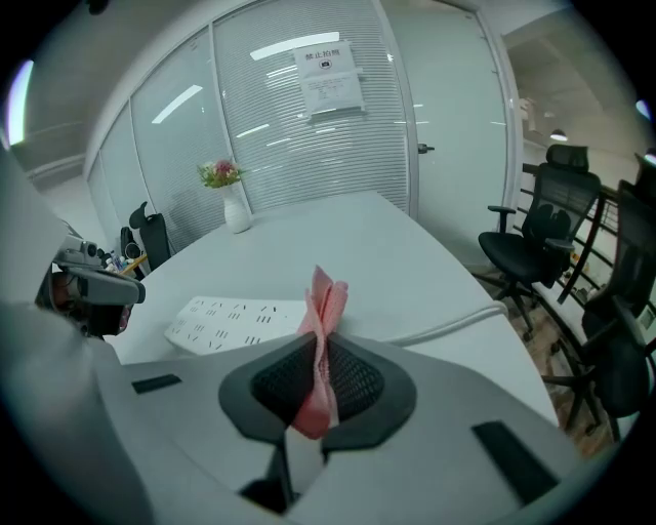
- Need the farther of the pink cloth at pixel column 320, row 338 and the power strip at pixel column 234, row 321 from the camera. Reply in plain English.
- The power strip, I'd say.
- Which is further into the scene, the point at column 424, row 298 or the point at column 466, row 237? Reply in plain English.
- The point at column 466, row 237 is the more distant one.
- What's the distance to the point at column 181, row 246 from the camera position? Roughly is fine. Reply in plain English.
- Roughly 129 centimetres.
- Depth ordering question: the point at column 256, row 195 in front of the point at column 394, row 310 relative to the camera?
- no
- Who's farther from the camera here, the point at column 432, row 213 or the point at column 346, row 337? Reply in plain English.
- Looks like the point at column 432, row 213.
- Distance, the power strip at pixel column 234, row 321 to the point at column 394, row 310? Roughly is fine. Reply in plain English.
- About 18 centimetres apart.
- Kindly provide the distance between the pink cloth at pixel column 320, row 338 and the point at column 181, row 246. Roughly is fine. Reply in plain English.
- Close to 191 centimetres.
